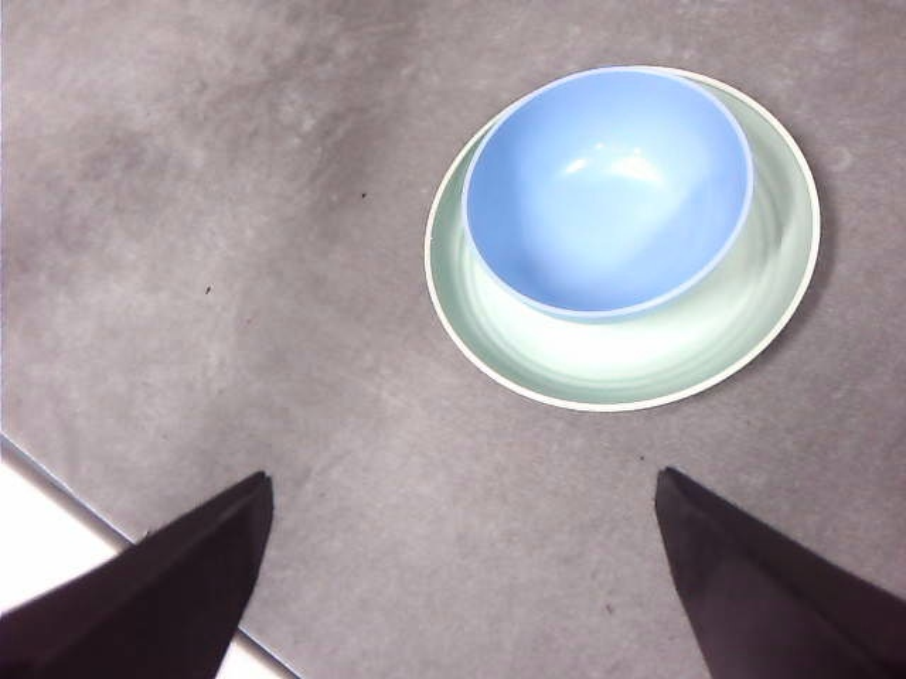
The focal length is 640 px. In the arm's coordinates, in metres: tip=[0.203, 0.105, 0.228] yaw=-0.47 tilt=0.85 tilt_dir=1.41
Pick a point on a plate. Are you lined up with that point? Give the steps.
Plate: pixel (772, 303)
Where the gripper would land if lowered straight down: (604, 573)
Offset right in the picture ≈ 0.092 m
Offset up in the picture ≈ 0.120 m
Picture right, in the arm's axes = (cos(yaw), sin(yaw)) = (cos(-0.47), sin(-0.47)) = (0.892, -0.453)
Picture up, in the arm's axes = (-sin(yaw), cos(yaw)) = (0.453, 0.892)
Move = offset right * picture right + offset up * picture up = 0.092 * (0.892, -0.453) + 0.120 * (0.453, 0.892) = (0.136, 0.065) m
Target = tip + move = (0.203, 0.105) + (0.136, 0.065) = (0.339, 0.170) m
Distance to move = sqrt(0.136^2 + 0.065^2) = 0.151 m
Lined up (within 0.02 m)? 0.151 >= 0.02, so no
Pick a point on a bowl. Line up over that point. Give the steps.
Bowl: pixel (609, 191)
Where the gripper would land if lowered straight down: (604, 573)
Offset right in the picture ≈ 0.021 m
Offset up in the picture ≈ 0.207 m
Picture right, in the arm's axes = (cos(yaw), sin(yaw)) = (cos(-0.47), sin(-0.47)) = (0.892, -0.453)
Picture up, in the arm's axes = (-sin(yaw), cos(yaw)) = (0.453, 0.892)
Move = offset right * picture right + offset up * picture up = 0.021 * (0.892, -0.453) + 0.207 * (0.453, 0.892) = (0.113, 0.175) m
Target = tip + move = (0.203, 0.105) + (0.113, 0.175) = (0.316, 0.280) m
Distance to move = sqrt(0.113^2 + 0.175^2) = 0.208 m
Lined up before moving (within 0.02 m)? 0.208 >= 0.02, so no
